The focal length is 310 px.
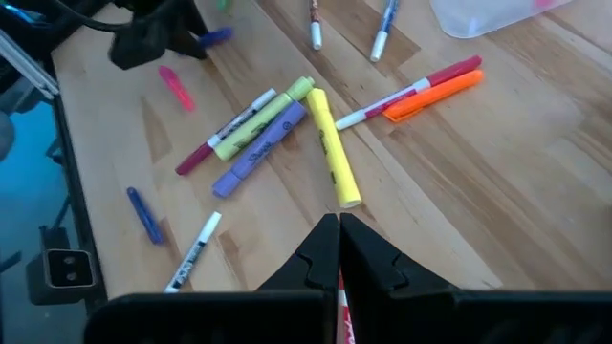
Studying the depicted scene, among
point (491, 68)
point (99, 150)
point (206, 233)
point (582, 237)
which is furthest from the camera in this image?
point (99, 150)

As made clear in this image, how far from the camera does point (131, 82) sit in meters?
0.425

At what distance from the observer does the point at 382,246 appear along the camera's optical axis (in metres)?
0.078

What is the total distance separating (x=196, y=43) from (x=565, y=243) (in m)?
0.404

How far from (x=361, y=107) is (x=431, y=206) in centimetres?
11.2

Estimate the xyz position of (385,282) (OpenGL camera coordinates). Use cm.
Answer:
(1.5, -2.2, -6.1)

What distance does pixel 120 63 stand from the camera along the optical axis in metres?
0.297

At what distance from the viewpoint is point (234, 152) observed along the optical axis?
315 mm

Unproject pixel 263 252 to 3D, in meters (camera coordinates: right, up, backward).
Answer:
(-0.042, -0.072, -0.279)

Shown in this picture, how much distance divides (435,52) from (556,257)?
0.636 feet

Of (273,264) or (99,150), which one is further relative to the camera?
(99,150)

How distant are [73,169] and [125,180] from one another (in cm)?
10.4

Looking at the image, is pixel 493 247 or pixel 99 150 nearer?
pixel 493 247

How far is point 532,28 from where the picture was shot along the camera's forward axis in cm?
26.4

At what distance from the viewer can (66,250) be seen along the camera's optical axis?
315mm

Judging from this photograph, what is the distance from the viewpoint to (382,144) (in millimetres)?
275

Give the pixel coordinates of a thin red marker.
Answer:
(342, 301)

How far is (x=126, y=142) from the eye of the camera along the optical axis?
0.388 m
